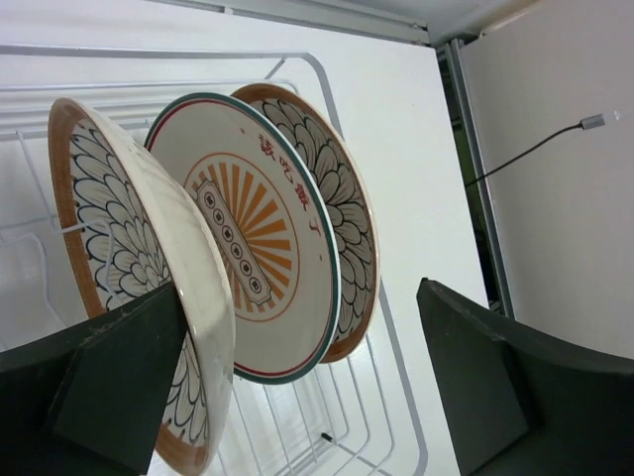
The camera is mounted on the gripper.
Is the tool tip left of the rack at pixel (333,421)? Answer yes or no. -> Yes.
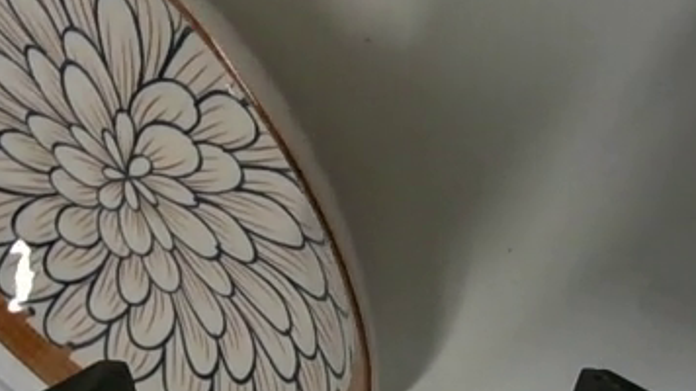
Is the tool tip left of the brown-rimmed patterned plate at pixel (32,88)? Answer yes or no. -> No.
